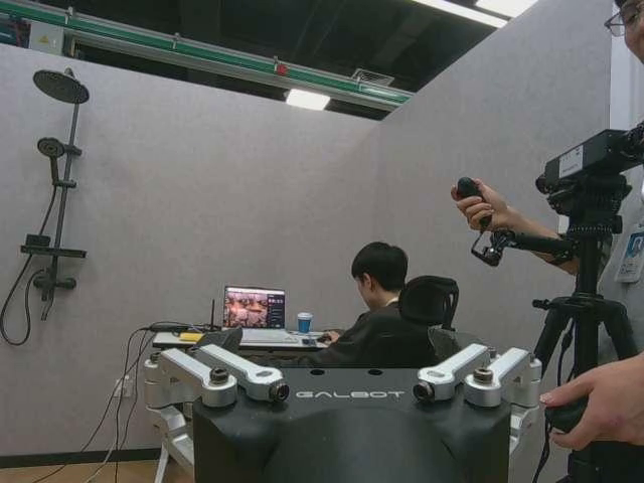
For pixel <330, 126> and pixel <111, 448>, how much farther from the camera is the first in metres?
0.49 metres
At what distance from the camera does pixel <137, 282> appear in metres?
2.24 metres
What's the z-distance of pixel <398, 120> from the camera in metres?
2.48 metres
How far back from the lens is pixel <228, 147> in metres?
2.43 metres
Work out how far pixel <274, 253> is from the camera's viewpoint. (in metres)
2.48 metres
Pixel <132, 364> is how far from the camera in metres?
2.20 metres
